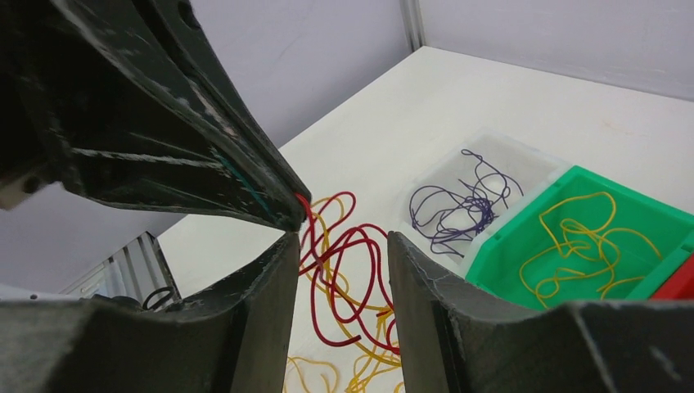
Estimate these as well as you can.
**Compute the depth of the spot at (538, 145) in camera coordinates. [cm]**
51.2 centimetres.

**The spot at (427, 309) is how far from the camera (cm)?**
7.7 centimetres.

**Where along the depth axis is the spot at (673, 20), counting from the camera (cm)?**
46.0 centimetres.

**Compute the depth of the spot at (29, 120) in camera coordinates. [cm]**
11.6 centimetres.

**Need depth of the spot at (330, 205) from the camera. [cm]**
56.0 centimetres.

